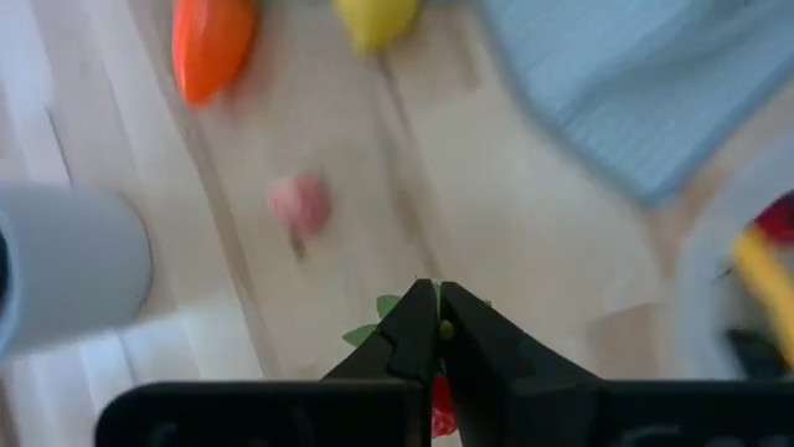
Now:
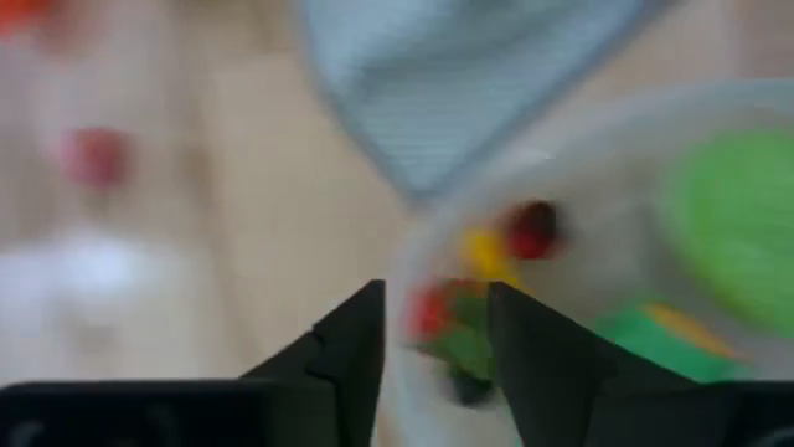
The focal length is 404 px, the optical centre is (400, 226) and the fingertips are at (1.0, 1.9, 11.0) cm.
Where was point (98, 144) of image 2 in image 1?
[307, 187]
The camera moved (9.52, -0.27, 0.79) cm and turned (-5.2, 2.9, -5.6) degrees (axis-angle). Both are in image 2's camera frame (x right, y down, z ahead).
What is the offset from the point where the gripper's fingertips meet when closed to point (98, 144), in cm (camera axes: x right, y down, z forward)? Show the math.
In image 1: (307, 187)
Lens distortion: small
Without the rotation = (307, 187) rotated by (5.2, -2.9, 5.6) degrees = (290, 139)
Shift in x = 290 - 98 = 192 px
Pixels from centre = 290 - 400 = -110 px
Depth = (focal length · move right - pixels from centre · move ahead) / shift = (404 · 9.52 - (-110) · 0.79) / 192 = (3846.08 - (-86.9)) / 192 = 3932.98 / 192 = 20.5 cm
Right of the camera ≈ -15.5 cm
Down from the camera ≈ -4.2 cm
Offset = (right, down, depth) - fingertips = (-15.5, -4.2, 20.5) - (1.0, 1.9, 11.0) = (-16.5, -6.1, 9.5) cm
Would the fingertips close on that exact spot? no
